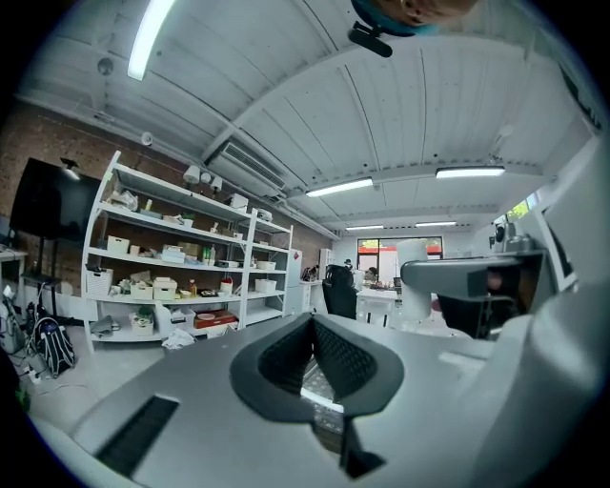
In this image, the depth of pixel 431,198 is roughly 8.9 ft.
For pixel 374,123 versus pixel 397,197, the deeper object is pixel 397,197.
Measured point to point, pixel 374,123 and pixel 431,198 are 8.3 ft apart.
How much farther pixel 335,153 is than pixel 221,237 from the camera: 0.9 ft.
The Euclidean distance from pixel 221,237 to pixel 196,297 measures 2.8 ft.
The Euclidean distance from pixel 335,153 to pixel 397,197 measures 6.6 ft.
